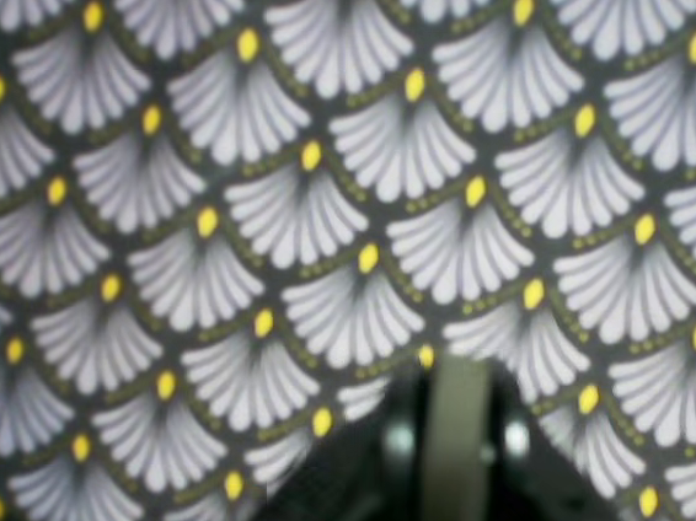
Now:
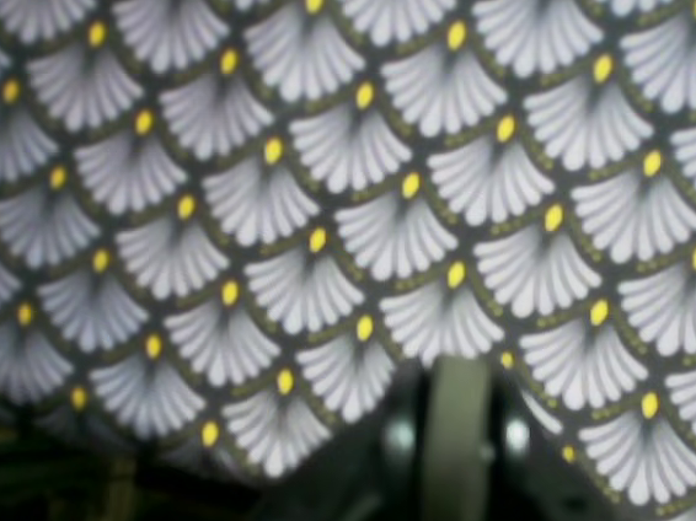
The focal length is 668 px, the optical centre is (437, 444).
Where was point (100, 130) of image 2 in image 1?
[6, 201]
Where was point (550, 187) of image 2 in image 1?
[528, 258]
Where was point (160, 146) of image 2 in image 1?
[77, 219]
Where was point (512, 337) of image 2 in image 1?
hidden
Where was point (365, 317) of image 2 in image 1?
[322, 410]
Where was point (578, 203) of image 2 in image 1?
[561, 276]
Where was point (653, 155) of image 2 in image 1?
[645, 219]
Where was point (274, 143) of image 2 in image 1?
[209, 212]
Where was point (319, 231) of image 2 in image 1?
[265, 313]
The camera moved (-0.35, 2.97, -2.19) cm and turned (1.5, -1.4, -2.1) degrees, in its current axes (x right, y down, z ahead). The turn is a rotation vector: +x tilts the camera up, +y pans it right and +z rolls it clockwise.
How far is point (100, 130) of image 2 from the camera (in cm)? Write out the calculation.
Same point in image 1: (6, 201)
Lens distortion: small
Corrected for the turn = (6, 201) rotated by (-1.5, 1.4, 2.1) degrees = (41, 209)
Parallax in y = 209 − 130 = 79 px
Pixels from centre = 209 − 444 = -235 px
Depth = (focal length × move down − pixels from centre × move ahead) ÷ parallax = (668 × 2.97 − (-235) × (-2.19)) ÷ 79 = (1983.96 − 514.65) ÷ 79 = 1469.31 ÷ 79 = 18.6 cm
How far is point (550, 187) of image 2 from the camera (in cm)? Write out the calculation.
Same point in image 1: (528, 258)
Lens distortion: small
Corrected for the turn = (528, 258) rotated by (-1.5, 1.4, 2.1) degrees = (550, 280)
Parallax in y = 280 − 187 = 93 px
Pixels from centre = 280 − 444 = -164 px
Depth = (focal length × move down − pixels from centre × move ahead) ÷ parallax = (668 × 2.97 − (-164) × (-2.19)) ÷ 93 = (1983.96 − 359.16) ÷ 93 = 1624.8 ÷ 93 = 17.5 cm
